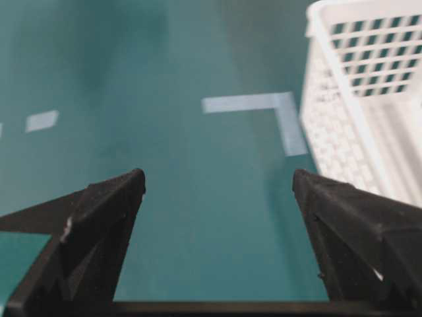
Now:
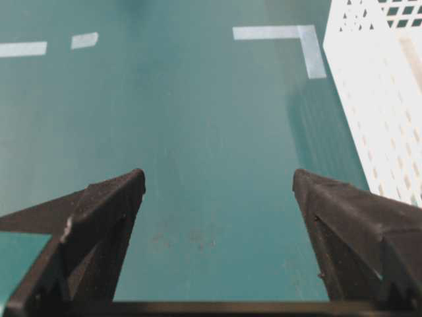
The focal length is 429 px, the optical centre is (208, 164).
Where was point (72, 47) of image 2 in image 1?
[28, 129]
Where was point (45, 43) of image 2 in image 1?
[1, 125]
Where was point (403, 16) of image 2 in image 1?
[385, 85]
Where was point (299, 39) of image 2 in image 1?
[275, 109]
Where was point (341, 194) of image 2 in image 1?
on the gripper
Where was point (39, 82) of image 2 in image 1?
out of view
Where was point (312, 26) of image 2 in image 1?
[290, 92]
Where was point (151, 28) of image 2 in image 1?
[116, 103]
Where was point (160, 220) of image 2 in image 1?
out of view
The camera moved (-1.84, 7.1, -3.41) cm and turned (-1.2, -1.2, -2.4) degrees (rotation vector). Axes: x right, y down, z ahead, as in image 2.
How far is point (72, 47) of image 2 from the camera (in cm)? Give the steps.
In image 1: (28, 129)
Lens distortion: small
With the camera's turn undone = (28, 129) rotated by (1.2, 1.2, 2.4) degrees = (40, 113)
Shift in y = 113 − 47 = 66 px
Pixels from centre = 113 − 164 = -51 px
Depth = (focal length × move down − pixels from centre × move ahead) / shift = (429 × 7.1 − (-51) × (-3.41)) / 66 = (3045.9 − 173.91) / 66 = 2871.99 / 66 = 43.5 cm
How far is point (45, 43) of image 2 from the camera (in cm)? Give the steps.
In image 1: (1, 125)
Lens distortion: small
With the camera's turn undone = (1, 125) rotated by (1.2, 1.2, 2.4) degrees = (13, 108)
Shift in y = 108 − 43 = 65 px
Pixels from centre = 108 − 164 = -56 px
Depth = (focal length × move down − pixels from centre × move ahead) / shift = (429 × 7.1 − (-56) × (-3.41)) / 65 = (3045.9 − 190.96) / 65 = 2854.94 / 65 = 43.9 cm
